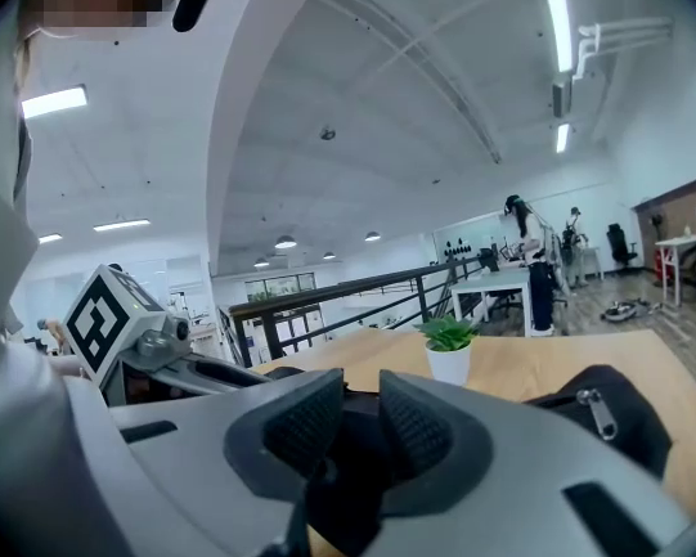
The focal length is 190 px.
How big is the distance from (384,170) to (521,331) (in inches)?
174.78

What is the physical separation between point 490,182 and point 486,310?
406.1 centimetres

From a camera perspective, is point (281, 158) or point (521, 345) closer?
point (521, 345)

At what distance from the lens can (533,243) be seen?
1476mm

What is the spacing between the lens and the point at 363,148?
354.8cm

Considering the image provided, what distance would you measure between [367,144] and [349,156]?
0.477 m

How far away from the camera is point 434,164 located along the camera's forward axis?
4.285 meters

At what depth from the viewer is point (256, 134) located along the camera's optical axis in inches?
104.78

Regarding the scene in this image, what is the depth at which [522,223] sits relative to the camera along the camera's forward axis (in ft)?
5.244

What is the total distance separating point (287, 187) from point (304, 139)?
161.6cm

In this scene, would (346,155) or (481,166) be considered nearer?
(346,155)

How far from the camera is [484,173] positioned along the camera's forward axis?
433.6 centimetres

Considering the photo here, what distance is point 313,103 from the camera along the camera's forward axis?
2.280 meters

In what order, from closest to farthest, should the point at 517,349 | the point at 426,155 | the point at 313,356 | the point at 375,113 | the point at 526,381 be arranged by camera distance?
the point at 526,381 < the point at 517,349 < the point at 313,356 < the point at 375,113 < the point at 426,155

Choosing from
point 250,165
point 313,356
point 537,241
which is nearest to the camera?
point 313,356

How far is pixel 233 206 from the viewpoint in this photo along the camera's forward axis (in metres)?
4.662

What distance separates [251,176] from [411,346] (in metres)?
4.588

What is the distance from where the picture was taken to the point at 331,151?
137.66 inches

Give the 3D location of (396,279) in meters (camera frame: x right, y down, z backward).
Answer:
(0.400, 0.010, -1.559)

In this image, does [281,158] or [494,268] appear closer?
[494,268]

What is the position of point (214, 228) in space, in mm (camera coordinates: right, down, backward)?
(-1976, -735, -2530)

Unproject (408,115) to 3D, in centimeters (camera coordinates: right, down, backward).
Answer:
(100.8, -281.9, -266.9)

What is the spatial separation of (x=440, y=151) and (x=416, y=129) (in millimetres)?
1104
